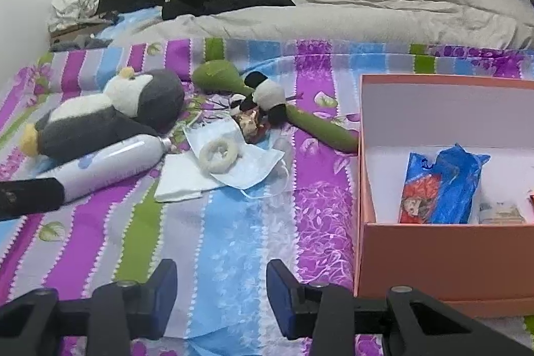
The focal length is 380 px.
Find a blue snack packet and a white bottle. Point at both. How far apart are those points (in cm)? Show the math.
Blue snack packet: at (443, 189), depth ~ 38.4 cm
White bottle: at (108, 169), depth ~ 58.7 cm
Difference across the image ~ 44.0 cm
Depth difference = 58.7 - 38.4 = 20.3 cm
Straight-line distance = sqrt(difference across the image**2 + depth difference**2) = sqrt(44.0**2 + 20.3**2) = 48.5 cm
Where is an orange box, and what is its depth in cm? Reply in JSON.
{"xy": [484, 255], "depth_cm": 23.6}
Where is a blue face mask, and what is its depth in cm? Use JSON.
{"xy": [256, 164], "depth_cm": 55.5}
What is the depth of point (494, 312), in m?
0.266
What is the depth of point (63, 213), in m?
0.548
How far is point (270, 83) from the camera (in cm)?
62.0
